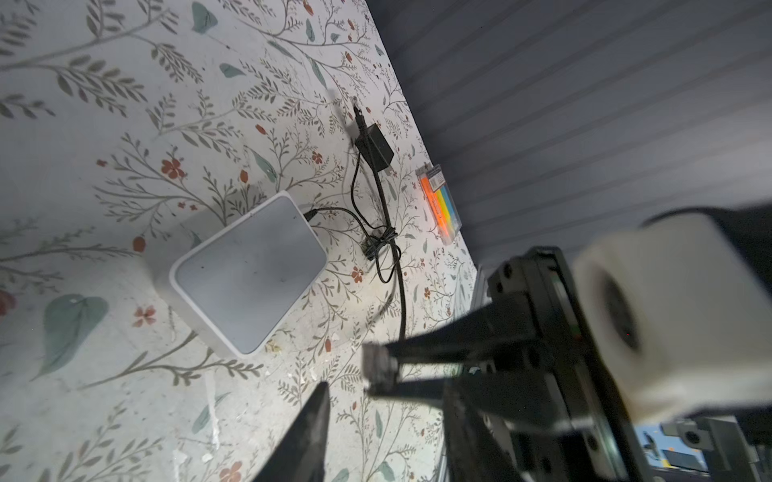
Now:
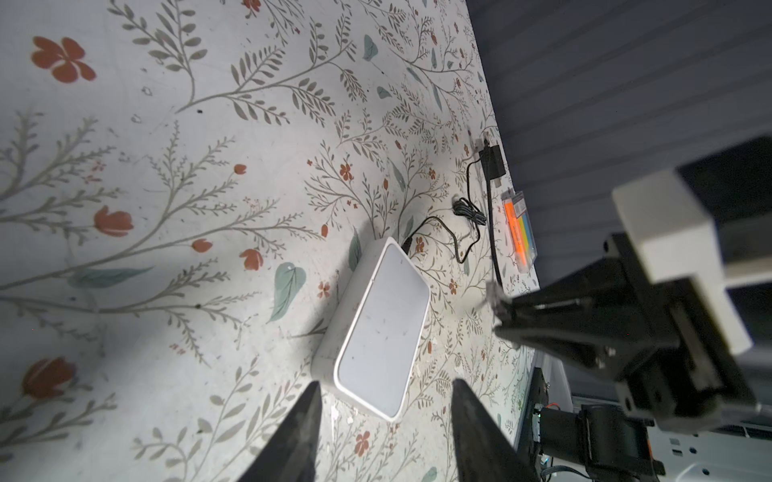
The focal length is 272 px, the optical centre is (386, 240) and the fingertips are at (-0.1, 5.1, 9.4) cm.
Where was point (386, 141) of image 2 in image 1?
[241, 126]
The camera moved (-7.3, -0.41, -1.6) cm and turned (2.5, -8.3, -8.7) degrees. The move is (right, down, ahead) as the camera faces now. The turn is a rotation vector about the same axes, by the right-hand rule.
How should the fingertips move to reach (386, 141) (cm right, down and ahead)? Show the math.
Match in image 1: (241, 126)
Lens distortion: small
Corrected for the turn = (241, 126) rotated by (-2.5, 8.3, 8.7) degrees = (306, 130)
Parallax in x = 306 - 386 = -80 px
Pixels from centre = 306 - 386 = -80 px
Depth = (focal length × move right - pixels from centre × move ahead) / parallax = (272 × (-7.3) - (-80) × (-1.6)) / (-80) = (-1985.6 - 128) / (-80) = -2113.6 / (-80) = 26.4 cm
Right of the camera ≈ 0.0 cm
Down from the camera ≈ -9.1 cm
From the fingertips = (right, down, depth) - fingertips = (0.0, -9.1, 26.4) - (-0.1, 5.1, 9.4) = (0.1, -14.2, 17.0) cm
Between the fingers? no
